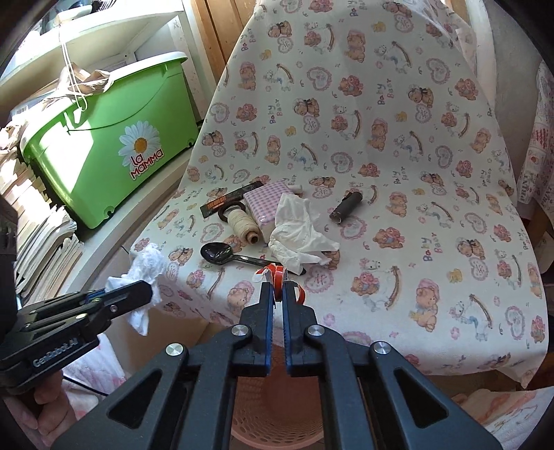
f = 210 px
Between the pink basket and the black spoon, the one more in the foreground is the black spoon.
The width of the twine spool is 2.5 centimeters.
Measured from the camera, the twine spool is 22.2 centimeters away.
